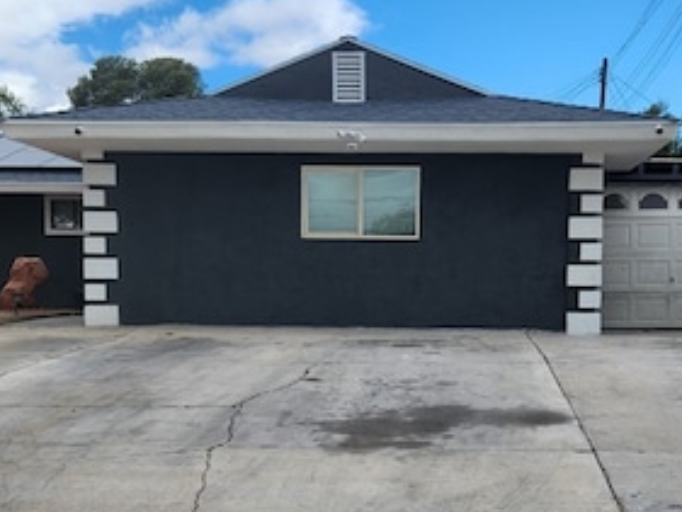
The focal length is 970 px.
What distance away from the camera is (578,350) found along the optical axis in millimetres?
11063

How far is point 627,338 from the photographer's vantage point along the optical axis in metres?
12.7

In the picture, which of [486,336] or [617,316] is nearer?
[486,336]

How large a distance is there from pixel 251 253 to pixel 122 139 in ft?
7.60

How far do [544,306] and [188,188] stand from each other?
5396 mm

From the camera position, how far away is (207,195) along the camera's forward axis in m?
14.2

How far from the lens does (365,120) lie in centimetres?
1344

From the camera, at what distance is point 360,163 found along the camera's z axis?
14.1m

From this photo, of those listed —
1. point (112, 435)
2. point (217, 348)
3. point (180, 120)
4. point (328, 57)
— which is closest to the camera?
point (112, 435)

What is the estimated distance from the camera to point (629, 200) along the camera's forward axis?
16127 millimetres

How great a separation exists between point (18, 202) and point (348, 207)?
8.42 metres

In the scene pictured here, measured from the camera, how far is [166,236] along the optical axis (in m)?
14.3

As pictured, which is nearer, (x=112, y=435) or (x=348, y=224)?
(x=112, y=435)

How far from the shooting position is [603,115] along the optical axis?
44.1 feet

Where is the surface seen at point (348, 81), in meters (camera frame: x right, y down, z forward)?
(0.14, -2.75, 15.89)

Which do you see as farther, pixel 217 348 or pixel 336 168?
pixel 336 168

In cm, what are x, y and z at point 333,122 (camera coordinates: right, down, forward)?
(-8, -174, 1317)

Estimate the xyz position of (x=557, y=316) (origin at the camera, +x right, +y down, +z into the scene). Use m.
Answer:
(3.10, 0.87, 13.75)

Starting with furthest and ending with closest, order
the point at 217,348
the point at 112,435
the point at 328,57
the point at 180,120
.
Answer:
the point at 328,57 → the point at 180,120 → the point at 217,348 → the point at 112,435

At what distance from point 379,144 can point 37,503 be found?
354 inches

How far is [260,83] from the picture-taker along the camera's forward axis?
1622 centimetres

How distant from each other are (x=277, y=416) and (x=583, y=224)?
753 centimetres

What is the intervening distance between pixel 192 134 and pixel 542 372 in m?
6.25
